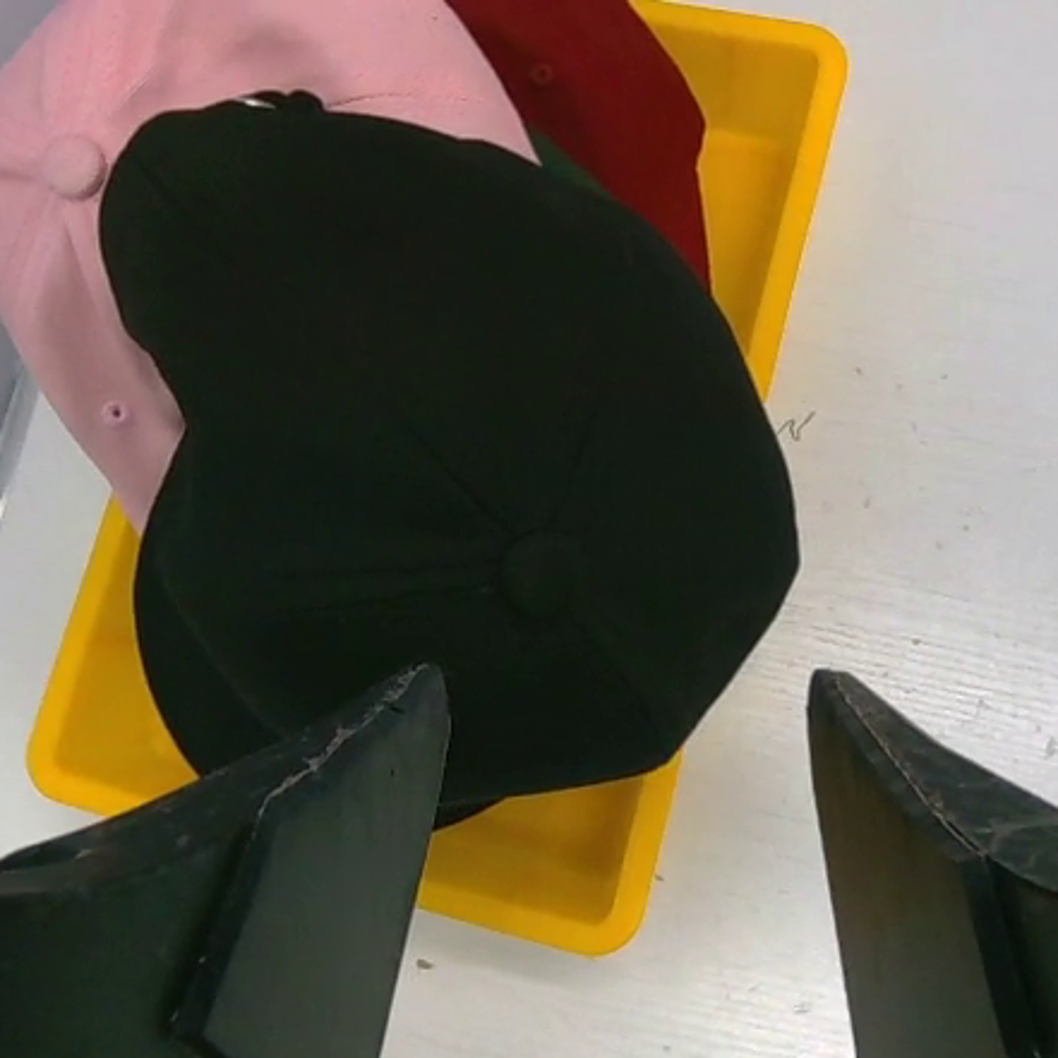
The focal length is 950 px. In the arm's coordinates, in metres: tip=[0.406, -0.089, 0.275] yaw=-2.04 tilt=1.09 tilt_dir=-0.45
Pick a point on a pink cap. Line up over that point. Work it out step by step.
Pink cap: at (104, 65)
Spot straight below the gripper: (648, 717)
Gap right in the picture ≈ -0.135 m
Gap up in the picture ≈ 0.158 m
Picture right, in the arm's axes = (cos(yaw), sin(yaw)) = (cos(-2.04), sin(-2.04)) = (-0.452, -0.892)
Picture up, in the arm's axes = (-sin(yaw), cos(yaw)) = (0.892, -0.452)
Move = gap right × picture right + gap up × picture up = -0.135 × (-0.452, -0.892) + 0.158 × (0.892, -0.452) = (0.202, 0.049) m
Target = tip + move = (0.406, -0.089) + (0.202, 0.049) = (0.608, -0.040) m
Distance to move = √(0.202² + 0.049²) = 0.208 m
Lined up already (within 0.02 m)? 0.208 ≥ 0.02, so no
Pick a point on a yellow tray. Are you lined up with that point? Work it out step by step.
Yellow tray: at (550, 869)
Spot straight below the gripper: (648, 717)
Gap right in the picture ≈ -0.051 m
Gap up in the picture ≈ -0.052 m
Picture right, in the arm's axes = (cos(yaw), sin(yaw)) = (cos(-2.04), sin(-2.04)) = (-0.452, -0.892)
Picture up, in the arm's axes = (-sin(yaw), cos(yaw)) = (0.892, -0.452)
Move = gap right × picture right + gap up × picture up = -0.051 × (-0.452, -0.892) + (-0.052) × (0.892, -0.452) = (-0.023, 0.069) m
Target = tip + move = (0.406, -0.089) + (-0.023, 0.069) = (0.383, -0.020) m
Distance to move = √((-0.023)² + 0.069²) = 0.073 m
Lined up (within 0.02 m)? 0.073 ≥ 0.02, so no
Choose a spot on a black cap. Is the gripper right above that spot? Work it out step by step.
Black cap: at (481, 454)
Spot straight below the gripper: (648, 717)
Gap right in the picture ≈ -0.029 m
Gap up in the picture ≈ 0.046 m
Picture right, in the arm's axes = (cos(yaw), sin(yaw)) = (cos(-2.04), sin(-2.04)) = (-0.452, -0.892)
Picture up, in the arm's axes = (-sin(yaw), cos(yaw)) = (0.892, -0.452)
Move = gap right × picture right + gap up × picture up = -0.029 × (-0.452, -0.892) + 0.046 × (0.892, -0.452) = (0.054, 0.005) m
Target = tip + move = (0.406, -0.089) + (0.054, 0.005) = (0.460, -0.084) m
Distance to move = √(0.054² + 0.005²) = 0.054 m
Lined up (within 0.02 m)? 0.054 ≥ 0.02, so no
